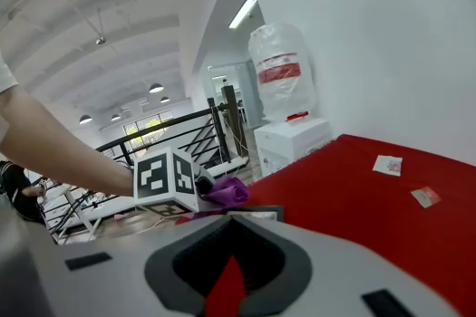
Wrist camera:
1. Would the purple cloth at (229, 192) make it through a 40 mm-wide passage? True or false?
False.
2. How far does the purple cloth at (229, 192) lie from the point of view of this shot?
26.7 cm.
